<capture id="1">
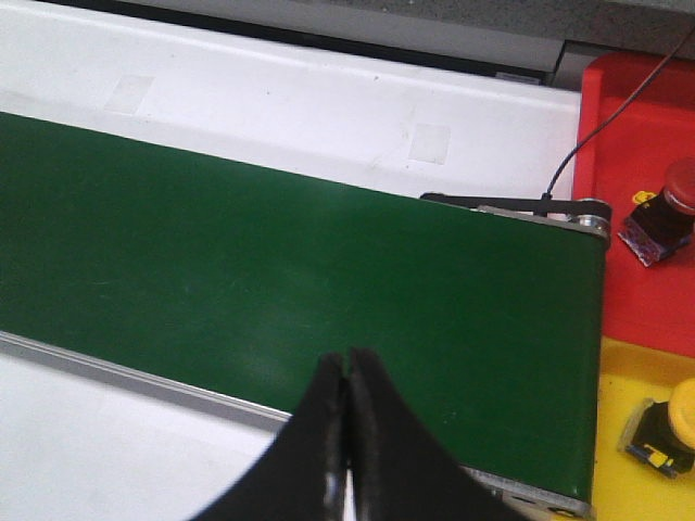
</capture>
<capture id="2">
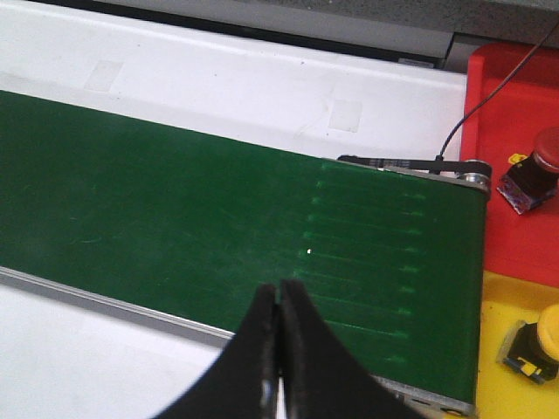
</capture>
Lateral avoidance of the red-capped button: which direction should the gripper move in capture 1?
left
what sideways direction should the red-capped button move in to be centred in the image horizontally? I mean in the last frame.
left
